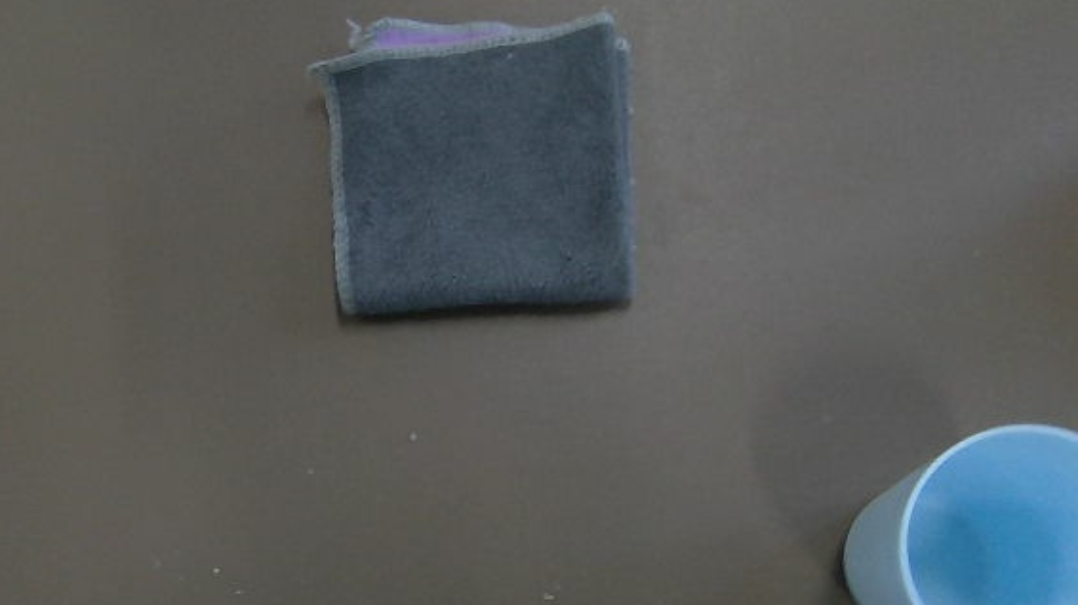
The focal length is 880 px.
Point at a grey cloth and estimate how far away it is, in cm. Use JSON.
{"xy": [482, 143], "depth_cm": 37.2}
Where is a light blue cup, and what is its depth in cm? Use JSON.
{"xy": [960, 556], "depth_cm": 33.1}
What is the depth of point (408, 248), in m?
0.364
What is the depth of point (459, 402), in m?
0.362
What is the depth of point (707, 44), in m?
0.383
